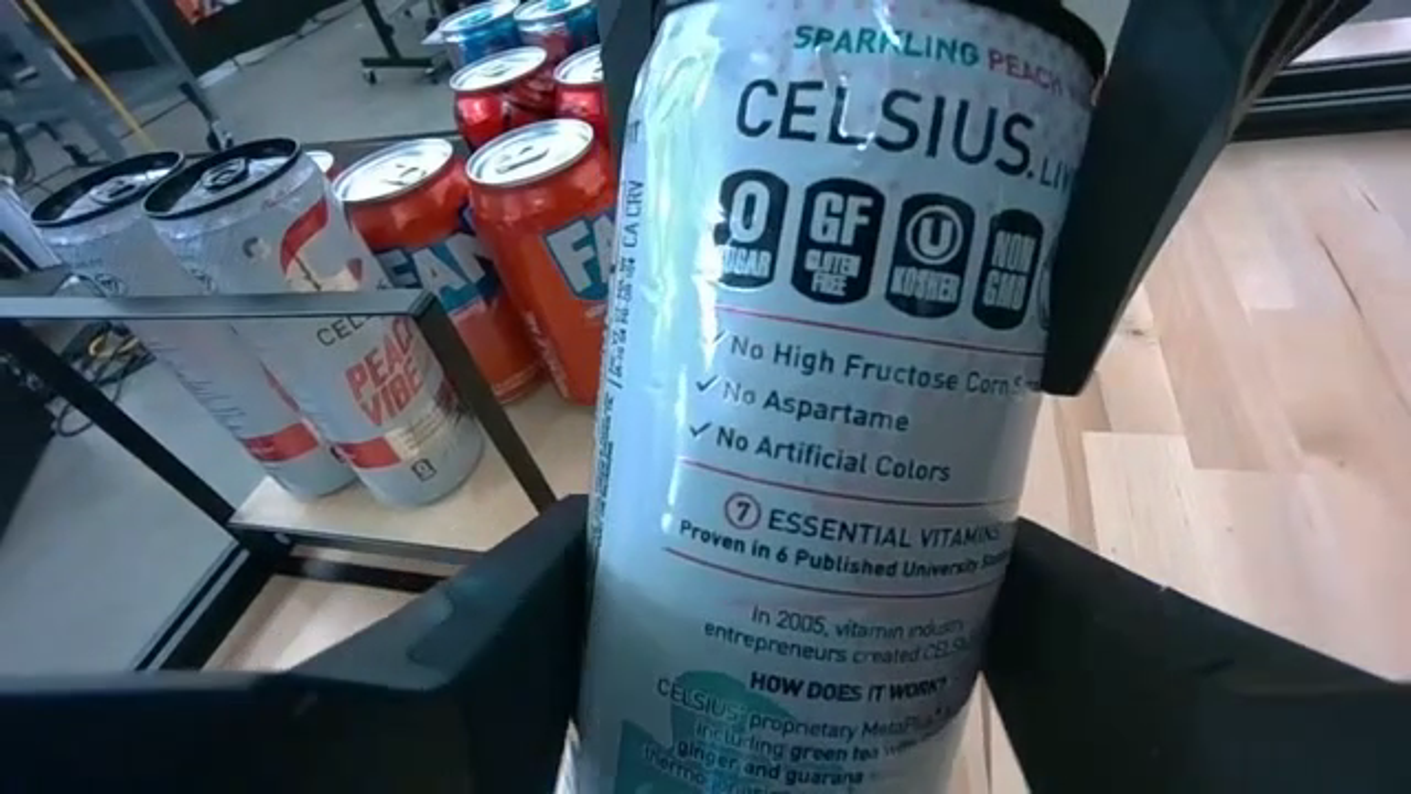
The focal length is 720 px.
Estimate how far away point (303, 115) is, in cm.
378.7
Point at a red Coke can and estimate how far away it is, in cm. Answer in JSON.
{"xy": [501, 87], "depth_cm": 36.4}
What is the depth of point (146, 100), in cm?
357.3
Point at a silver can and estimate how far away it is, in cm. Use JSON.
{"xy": [95, 228], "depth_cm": 24.8}
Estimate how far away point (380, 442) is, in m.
0.30
